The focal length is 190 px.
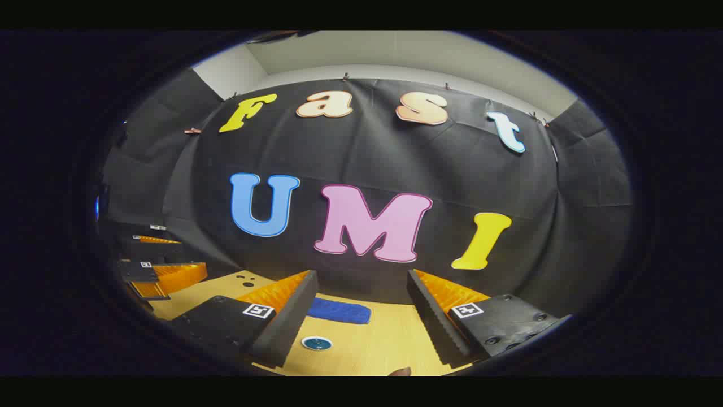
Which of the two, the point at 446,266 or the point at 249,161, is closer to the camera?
the point at 446,266

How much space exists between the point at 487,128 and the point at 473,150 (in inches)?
8.10

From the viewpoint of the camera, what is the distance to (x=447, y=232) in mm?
629

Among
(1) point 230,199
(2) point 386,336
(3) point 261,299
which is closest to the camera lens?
(3) point 261,299

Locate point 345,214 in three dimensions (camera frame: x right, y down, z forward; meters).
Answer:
(-0.063, 0.027, 0.666)

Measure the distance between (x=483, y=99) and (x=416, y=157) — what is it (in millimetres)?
642

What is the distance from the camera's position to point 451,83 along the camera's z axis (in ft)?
2.36

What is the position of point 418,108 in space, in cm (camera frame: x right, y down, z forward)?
(26.3, -53.1, 69.2)

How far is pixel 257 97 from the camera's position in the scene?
2.517ft

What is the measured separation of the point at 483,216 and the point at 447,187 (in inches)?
7.90

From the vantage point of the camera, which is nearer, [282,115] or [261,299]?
[261,299]

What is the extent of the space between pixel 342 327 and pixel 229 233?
2.318ft

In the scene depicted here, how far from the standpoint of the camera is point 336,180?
0.70m

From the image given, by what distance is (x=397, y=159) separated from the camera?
67.9cm

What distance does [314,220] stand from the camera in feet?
2.23

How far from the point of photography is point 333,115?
0.73 metres

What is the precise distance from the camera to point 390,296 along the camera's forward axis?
0.67 m

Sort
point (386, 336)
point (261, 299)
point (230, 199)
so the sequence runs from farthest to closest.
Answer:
1. point (230, 199)
2. point (386, 336)
3. point (261, 299)

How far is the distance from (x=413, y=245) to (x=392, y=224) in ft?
0.40

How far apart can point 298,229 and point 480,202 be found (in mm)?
743

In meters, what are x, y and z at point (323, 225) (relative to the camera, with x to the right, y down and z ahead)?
(-0.151, 0.076, 0.674)

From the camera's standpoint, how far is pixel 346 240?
2.170 ft

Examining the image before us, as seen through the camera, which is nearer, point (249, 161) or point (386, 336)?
point (386, 336)
